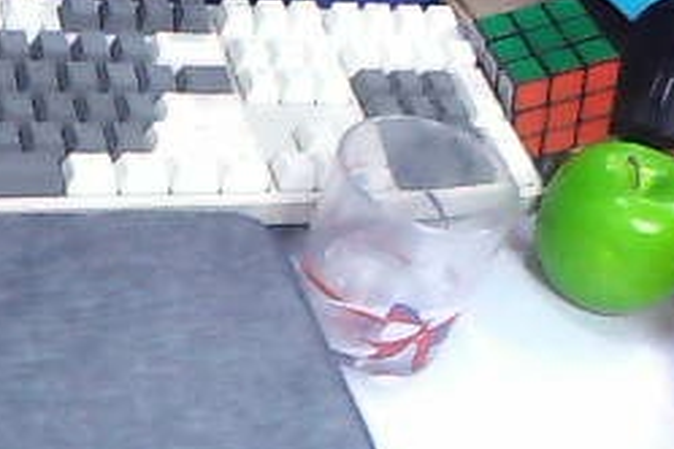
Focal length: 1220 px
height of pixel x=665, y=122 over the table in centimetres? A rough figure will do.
5
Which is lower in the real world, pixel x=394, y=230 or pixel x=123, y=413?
pixel x=123, y=413
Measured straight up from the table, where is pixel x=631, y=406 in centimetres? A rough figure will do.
0
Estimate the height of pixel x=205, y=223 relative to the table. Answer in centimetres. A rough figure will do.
3
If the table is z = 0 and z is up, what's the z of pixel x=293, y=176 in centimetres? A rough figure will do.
4
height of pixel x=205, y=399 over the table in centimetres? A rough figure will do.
3
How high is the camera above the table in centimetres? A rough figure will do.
36
